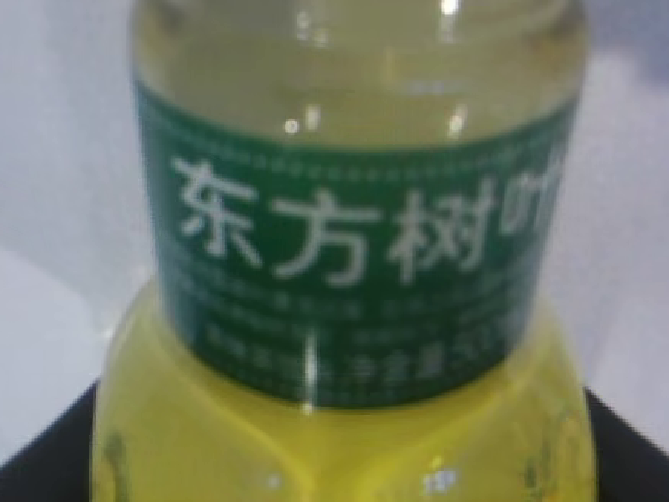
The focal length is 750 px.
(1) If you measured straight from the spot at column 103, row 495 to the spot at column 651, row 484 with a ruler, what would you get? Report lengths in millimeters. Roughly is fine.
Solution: The spot at column 103, row 495 and the spot at column 651, row 484 sit about 60 mm from each other.
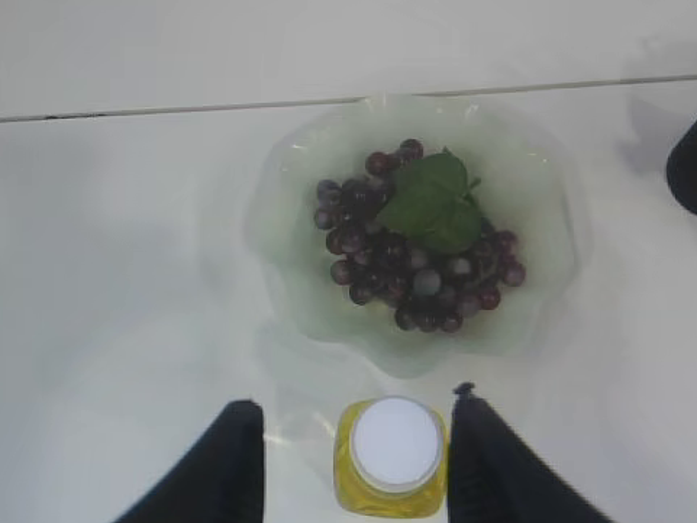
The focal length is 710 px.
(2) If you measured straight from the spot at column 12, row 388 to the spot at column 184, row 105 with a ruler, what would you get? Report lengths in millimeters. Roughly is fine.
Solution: The spot at column 12, row 388 and the spot at column 184, row 105 sit about 269 mm from each other.
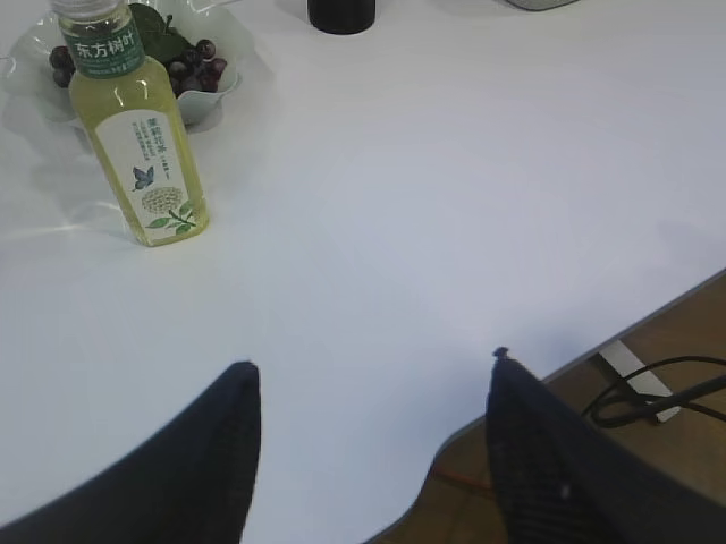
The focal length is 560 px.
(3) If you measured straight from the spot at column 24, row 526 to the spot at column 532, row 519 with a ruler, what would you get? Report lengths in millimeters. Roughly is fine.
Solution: The spot at column 24, row 526 and the spot at column 532, row 519 sit about 74 mm from each other.
